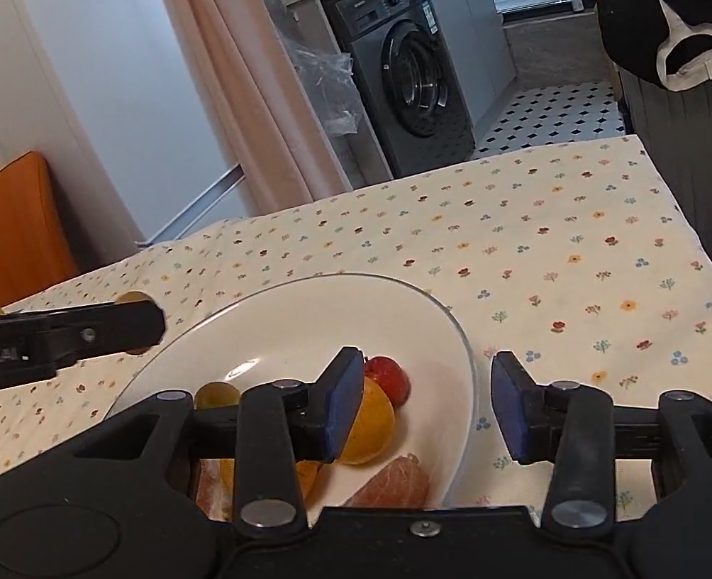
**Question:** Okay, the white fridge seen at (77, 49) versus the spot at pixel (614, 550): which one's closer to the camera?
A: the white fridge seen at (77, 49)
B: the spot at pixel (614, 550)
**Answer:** B

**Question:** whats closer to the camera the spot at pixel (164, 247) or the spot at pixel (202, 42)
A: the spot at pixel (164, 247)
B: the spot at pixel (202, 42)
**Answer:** A

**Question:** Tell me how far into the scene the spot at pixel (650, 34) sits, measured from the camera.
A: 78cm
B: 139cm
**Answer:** A

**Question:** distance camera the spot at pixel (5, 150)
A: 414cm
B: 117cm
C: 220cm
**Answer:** B

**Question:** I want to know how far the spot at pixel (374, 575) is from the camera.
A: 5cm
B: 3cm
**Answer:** A

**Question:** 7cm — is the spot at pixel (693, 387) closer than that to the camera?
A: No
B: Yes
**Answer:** A

